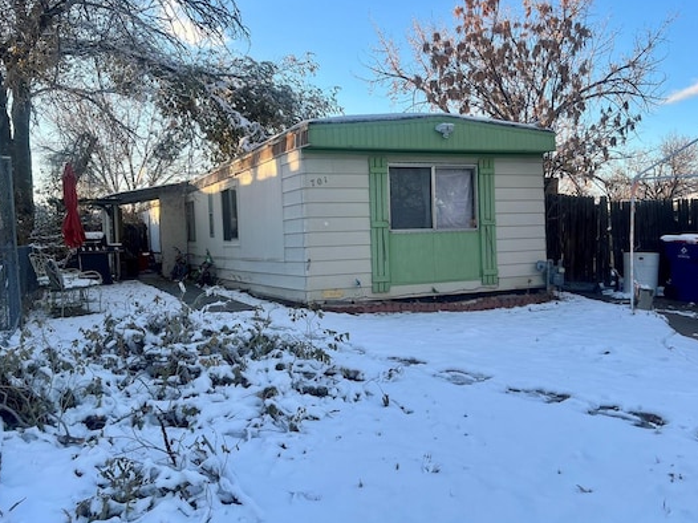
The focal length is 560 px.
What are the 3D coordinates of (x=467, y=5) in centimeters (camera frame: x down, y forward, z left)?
(-661, 1428, -307)

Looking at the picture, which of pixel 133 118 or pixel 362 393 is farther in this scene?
pixel 133 118

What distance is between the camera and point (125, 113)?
13.9 metres

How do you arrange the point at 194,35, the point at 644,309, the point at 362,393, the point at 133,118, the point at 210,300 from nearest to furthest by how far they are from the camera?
the point at 362,393 < the point at 644,309 < the point at 210,300 < the point at 194,35 < the point at 133,118

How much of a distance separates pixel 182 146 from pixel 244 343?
51.1 ft

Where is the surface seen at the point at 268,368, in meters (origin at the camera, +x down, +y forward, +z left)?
(0.84, 4.41, 0.63)

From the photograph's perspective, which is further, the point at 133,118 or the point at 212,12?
the point at 133,118

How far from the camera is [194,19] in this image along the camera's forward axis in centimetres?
1076

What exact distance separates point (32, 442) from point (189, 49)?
1010 cm

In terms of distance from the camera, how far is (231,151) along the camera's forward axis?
15592 mm

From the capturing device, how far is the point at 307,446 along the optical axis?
3.22m

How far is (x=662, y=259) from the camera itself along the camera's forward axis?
9739 millimetres

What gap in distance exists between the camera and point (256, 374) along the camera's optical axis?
4272 mm

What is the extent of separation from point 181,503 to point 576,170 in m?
12.8

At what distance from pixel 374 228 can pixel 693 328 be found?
411 centimetres

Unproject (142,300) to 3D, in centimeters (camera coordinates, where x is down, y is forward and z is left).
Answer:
(65, 922, 342)

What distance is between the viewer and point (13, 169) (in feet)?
34.4

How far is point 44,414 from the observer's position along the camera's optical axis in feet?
11.1

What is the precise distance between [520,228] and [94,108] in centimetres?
892

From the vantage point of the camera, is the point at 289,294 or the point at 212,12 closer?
the point at 289,294

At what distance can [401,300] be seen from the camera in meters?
8.13

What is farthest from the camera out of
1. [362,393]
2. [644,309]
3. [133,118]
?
[133,118]

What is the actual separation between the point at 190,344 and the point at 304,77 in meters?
12.7
